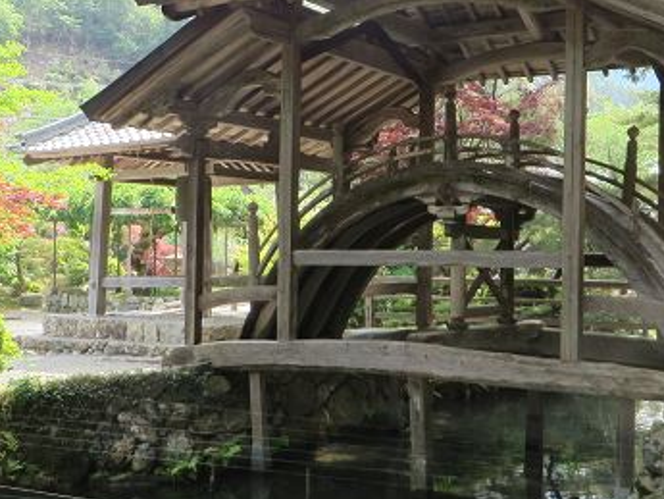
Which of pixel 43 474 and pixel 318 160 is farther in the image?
pixel 318 160

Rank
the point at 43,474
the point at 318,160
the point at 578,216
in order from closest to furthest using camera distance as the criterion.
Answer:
the point at 578,216 < the point at 43,474 < the point at 318,160

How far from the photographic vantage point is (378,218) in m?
9.85

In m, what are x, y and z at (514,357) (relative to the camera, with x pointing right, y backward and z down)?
(1.56, -7.20, 0.92)

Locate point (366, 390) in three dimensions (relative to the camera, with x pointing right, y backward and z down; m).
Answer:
(0.48, -11.74, 1.96)

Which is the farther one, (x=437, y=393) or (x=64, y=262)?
(x=64, y=262)

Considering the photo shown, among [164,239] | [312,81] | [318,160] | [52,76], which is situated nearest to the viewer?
[312,81]

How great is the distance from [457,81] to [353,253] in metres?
3.69

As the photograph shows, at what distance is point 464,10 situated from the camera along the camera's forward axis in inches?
385

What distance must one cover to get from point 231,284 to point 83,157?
13.7 ft

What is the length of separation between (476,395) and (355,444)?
4232mm

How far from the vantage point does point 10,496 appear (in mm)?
8263

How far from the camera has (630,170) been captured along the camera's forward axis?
8245 mm

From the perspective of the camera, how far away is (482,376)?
7.39 metres

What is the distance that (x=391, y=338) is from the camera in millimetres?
10608

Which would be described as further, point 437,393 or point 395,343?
point 437,393

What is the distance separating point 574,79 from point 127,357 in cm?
858

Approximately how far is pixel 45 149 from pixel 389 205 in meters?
6.75

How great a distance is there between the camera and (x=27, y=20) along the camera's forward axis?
52.9 meters

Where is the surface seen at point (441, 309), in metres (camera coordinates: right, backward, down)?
(2.04, -15.72, 1.11)

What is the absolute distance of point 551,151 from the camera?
26.7 ft

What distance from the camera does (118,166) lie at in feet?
45.2

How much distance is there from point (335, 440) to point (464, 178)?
3954mm
